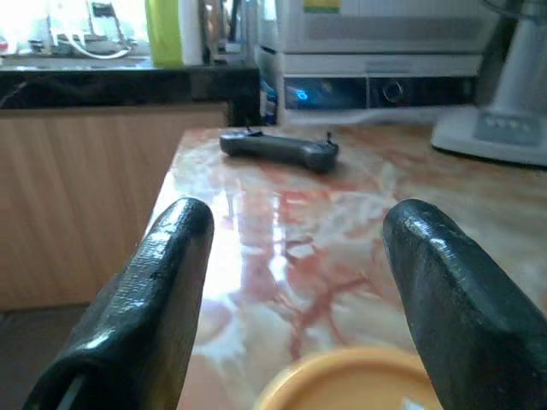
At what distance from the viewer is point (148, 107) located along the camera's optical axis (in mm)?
930

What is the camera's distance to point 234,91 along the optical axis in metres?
0.944

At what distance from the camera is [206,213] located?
99 mm

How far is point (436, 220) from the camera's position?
3.46 inches

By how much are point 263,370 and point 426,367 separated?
17.6cm

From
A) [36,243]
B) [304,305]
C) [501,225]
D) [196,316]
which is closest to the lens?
[196,316]

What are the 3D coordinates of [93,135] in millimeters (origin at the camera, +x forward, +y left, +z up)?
(942, 507, 190)

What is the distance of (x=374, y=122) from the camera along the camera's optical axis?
2.906 feet

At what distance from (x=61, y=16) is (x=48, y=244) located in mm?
738

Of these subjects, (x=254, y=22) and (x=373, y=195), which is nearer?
(x=373, y=195)

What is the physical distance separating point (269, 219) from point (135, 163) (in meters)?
0.717

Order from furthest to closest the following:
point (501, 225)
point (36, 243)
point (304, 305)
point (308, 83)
point (36, 243)
point (308, 83)
point (501, 225)
point (304, 305)

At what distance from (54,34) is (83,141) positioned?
0.466 metres

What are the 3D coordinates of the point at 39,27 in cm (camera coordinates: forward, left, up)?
(110.6, 77.2, 57.4)

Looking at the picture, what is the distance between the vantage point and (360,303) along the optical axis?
29.0 cm

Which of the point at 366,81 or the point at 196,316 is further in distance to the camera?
the point at 366,81

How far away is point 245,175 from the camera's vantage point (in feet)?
1.751

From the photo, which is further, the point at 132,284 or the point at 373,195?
the point at 373,195

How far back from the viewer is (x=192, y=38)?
91.0 centimetres

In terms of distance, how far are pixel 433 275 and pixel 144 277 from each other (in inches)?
2.33

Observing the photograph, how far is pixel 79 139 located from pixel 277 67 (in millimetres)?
578

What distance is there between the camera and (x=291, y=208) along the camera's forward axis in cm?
44.0

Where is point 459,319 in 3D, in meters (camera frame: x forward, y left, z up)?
(0.063, -0.033, -0.021)
